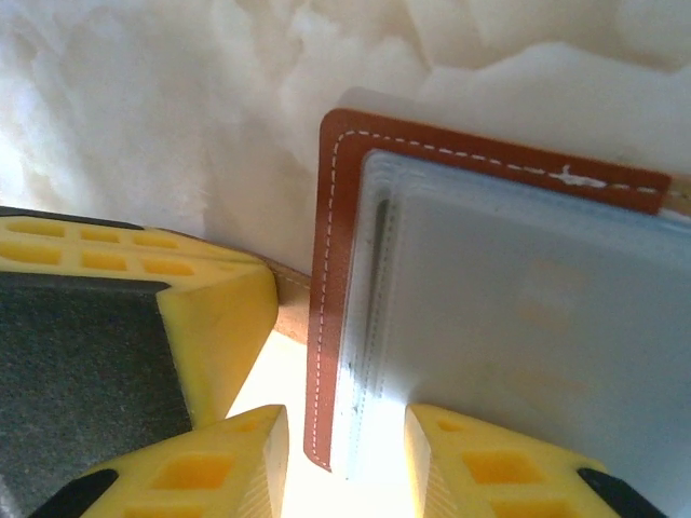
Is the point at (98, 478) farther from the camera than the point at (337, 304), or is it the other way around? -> The more distant is the point at (337, 304).
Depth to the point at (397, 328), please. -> Close to 86 millimeters.
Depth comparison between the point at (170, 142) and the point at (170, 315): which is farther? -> Looks like the point at (170, 142).
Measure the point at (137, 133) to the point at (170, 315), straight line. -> I'd say 71 millimeters.
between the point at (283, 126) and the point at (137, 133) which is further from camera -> I think the point at (137, 133).
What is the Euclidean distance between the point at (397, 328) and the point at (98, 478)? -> It's about 56 millimeters.
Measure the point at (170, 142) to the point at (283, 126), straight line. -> Around 40 millimeters.
